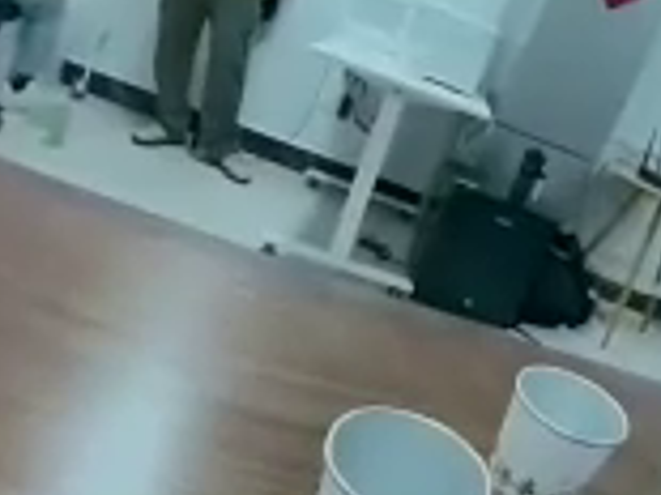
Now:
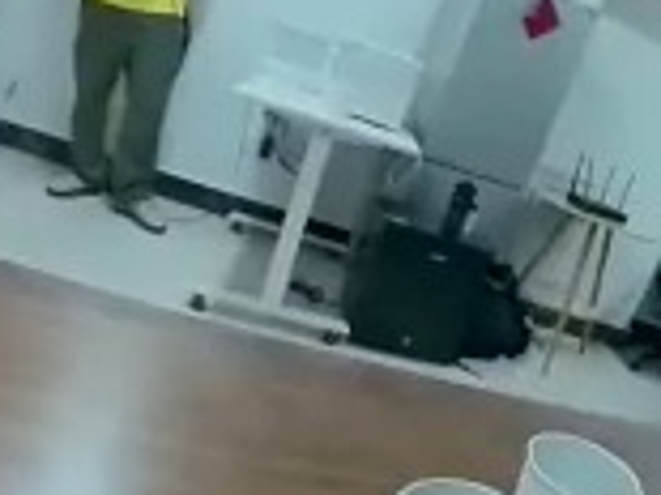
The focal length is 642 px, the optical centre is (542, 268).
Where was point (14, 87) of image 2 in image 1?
[105, 39]
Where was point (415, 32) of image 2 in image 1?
out of view
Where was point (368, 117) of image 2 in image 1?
[442, 80]
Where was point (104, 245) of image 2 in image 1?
[184, 190]
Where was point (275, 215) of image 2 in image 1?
[347, 173]
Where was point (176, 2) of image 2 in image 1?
out of view
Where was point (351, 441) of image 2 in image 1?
[365, 364]
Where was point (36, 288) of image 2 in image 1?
[90, 206]
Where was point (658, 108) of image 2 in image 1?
out of view
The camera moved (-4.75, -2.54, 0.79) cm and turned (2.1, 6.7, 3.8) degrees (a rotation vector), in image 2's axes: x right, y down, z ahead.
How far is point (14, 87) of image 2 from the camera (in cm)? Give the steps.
Match in image 1: (105, 39)
Lens distortion: too large to triangulate
Depth ≈ 239.9 cm
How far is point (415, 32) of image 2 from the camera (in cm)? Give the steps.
Match in image 1: out of view, so can't triangulate
Depth ≈ 288.5 cm
